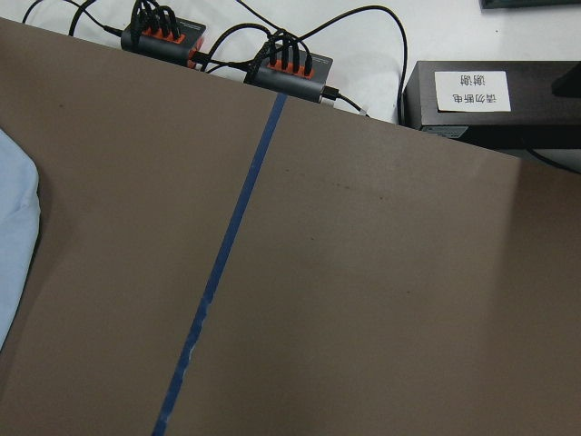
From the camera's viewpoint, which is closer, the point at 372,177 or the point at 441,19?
the point at 372,177

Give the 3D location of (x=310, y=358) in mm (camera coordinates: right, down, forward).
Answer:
(16, 126, 373)

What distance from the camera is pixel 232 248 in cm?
39.8

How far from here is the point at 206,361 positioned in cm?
37.4

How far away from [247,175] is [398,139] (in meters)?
0.15

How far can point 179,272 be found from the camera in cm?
39.3

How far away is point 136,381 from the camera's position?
371 millimetres

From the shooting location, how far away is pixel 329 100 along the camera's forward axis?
1.772ft

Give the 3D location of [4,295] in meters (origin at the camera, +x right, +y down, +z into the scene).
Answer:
(-0.268, 0.074, 0.390)

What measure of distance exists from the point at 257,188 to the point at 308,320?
0.441 ft

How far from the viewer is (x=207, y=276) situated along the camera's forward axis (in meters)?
0.39

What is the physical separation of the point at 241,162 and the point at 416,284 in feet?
0.67

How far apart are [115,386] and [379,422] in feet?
0.76

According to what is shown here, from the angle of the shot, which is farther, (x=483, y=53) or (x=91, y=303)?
(x=483, y=53)

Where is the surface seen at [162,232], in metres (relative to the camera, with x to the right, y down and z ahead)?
(-0.124, 0.016, 0.403)

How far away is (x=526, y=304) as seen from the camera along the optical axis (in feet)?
1.25

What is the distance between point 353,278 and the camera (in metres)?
0.39

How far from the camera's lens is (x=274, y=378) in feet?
1.21

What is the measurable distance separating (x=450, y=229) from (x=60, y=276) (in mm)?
372

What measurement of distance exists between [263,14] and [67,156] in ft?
1.06

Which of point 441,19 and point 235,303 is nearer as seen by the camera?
point 235,303
